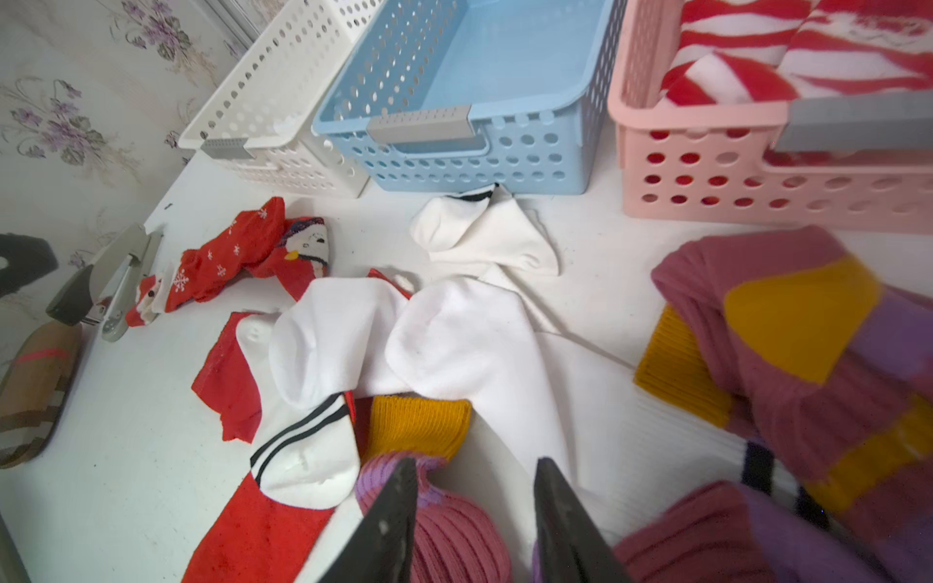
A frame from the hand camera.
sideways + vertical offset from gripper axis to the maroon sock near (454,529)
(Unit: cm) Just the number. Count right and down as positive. [-0.9, 8.5]
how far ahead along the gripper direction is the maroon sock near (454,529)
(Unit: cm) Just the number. 3.3
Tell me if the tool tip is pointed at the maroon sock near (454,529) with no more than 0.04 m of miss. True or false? false
